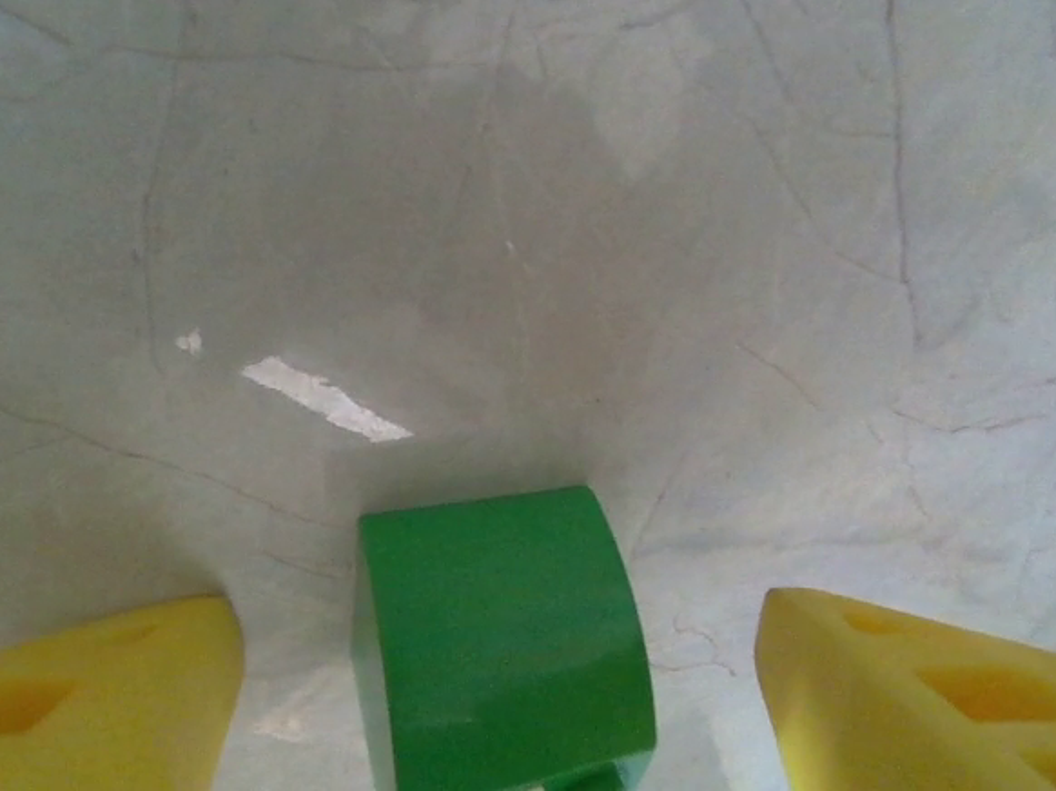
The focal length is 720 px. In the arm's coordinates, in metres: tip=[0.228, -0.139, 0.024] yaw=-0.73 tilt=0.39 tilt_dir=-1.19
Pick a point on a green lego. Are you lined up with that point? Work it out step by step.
Green lego: pixel (501, 646)
Going straight down, the gripper lands at: (496, 627)
Error right in the picture: about -0.002 m
Error up in the picture: about 0.008 m (measured parallel to the ground, though from here the point appears below the landing spot)
Picture right, in the arm's axes = (cos(yaw), sin(yaw)) = (cos(-0.73), sin(-0.73)) = (0.745, -0.667)
Picture up, in the arm's axes = (-sin(yaw), cos(yaw)) = (0.667, 0.745)
Move = error right * picture right + error up * picture up = -0.002 * (0.745, -0.667) + 0.008 * (0.667, 0.745) = (0.004, 0.007) m
New position = tip + move = (0.228, -0.139) + (0.004, 0.007) = (0.232, -0.132) m
Length of the move = sqrt(0.004^2 + 0.007^2) = 0.008 m
Lined up (within 0.02 m)? 0.008 < 0.02, so yes
